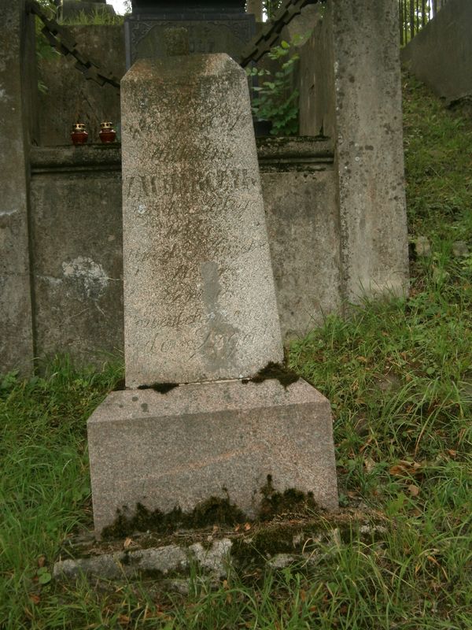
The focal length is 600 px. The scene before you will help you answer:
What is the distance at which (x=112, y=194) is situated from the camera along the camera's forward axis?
4.29 metres

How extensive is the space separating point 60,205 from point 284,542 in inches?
119

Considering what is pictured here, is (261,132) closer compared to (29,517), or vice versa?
(29,517)

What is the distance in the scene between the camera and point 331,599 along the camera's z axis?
1952mm

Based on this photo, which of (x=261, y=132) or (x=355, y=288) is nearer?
(x=355, y=288)

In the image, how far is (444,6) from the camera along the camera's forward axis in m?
7.15

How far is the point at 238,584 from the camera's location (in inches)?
78.4

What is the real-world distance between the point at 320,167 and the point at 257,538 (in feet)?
9.84

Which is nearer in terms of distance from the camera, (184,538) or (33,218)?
(184,538)

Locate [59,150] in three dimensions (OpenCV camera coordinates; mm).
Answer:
(-1241, -1152, 4242)

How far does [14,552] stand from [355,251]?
2.97 meters

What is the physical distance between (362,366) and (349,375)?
4.8 inches

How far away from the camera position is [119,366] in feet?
13.8

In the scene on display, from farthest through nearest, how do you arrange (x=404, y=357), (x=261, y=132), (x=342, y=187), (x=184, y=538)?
(x=261, y=132), (x=342, y=187), (x=404, y=357), (x=184, y=538)

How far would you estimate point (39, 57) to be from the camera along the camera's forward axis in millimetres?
5262

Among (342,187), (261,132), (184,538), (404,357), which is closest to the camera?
(184,538)

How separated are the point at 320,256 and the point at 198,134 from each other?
217 cm

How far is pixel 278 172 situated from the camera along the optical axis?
4367 mm

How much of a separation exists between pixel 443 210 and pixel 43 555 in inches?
156

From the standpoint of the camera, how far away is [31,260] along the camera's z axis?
4227 mm

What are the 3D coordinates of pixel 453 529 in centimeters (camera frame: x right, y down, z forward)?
(82, 81, 228)

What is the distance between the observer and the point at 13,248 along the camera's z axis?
415cm

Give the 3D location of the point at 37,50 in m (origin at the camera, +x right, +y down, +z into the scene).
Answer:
(-1.56, -2.07, 4.73)
